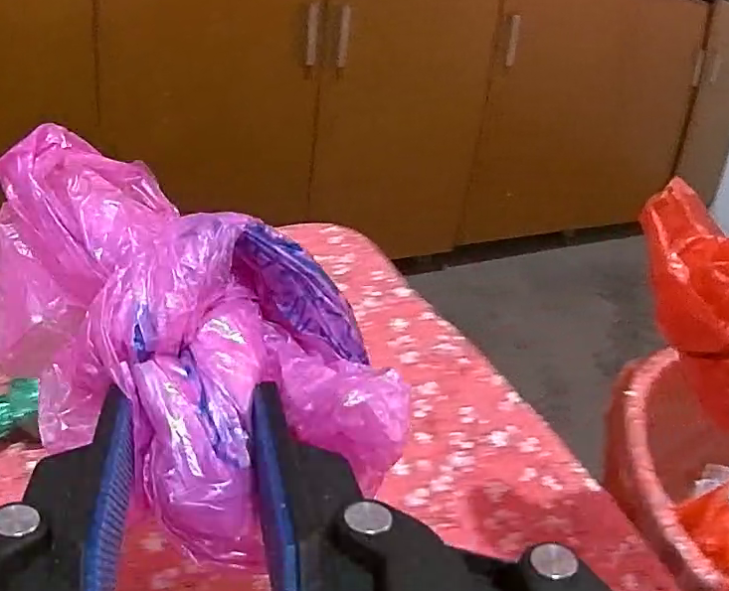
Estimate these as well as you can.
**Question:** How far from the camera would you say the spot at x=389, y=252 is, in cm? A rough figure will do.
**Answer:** The spot at x=389, y=252 sits about 133 centimeters away.

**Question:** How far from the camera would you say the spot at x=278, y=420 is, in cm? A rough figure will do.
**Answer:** The spot at x=278, y=420 sits about 10 centimeters away.

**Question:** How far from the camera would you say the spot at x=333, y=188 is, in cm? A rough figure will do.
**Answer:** The spot at x=333, y=188 sits about 116 centimeters away.

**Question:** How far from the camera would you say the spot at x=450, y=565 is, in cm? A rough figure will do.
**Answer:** The spot at x=450, y=565 sits about 7 centimeters away.

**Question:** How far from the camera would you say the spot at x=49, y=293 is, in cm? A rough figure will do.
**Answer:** The spot at x=49, y=293 sits about 12 centimeters away.

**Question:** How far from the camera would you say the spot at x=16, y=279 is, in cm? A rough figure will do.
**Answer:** The spot at x=16, y=279 sits about 12 centimeters away.

